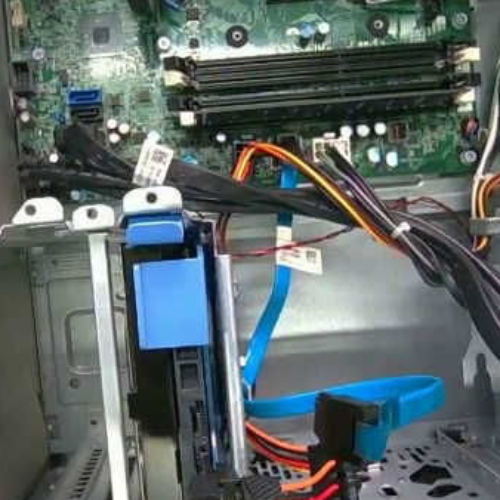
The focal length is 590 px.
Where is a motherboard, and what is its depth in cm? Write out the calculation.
Location: (204, 33)
Endpoints: (11, 46), (469, 46)
Size in pixels = 469 - 11 = 458 px
Real size ≈ 23.9 cm
Distance = focal length × real size / size in pixels = 590 × 23.9 / 458 = 30.8 cm
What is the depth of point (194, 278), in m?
0.18
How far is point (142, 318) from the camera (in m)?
0.17
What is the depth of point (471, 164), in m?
0.31
